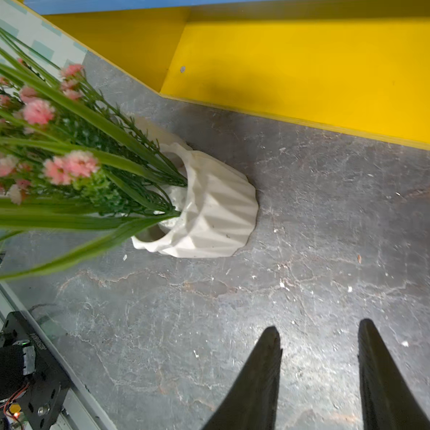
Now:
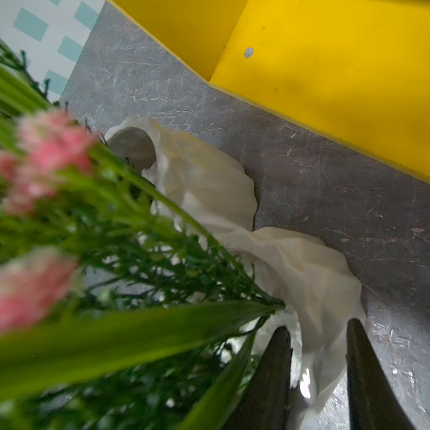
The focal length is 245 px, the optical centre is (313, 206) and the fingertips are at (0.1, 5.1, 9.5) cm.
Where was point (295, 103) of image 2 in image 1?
[213, 93]
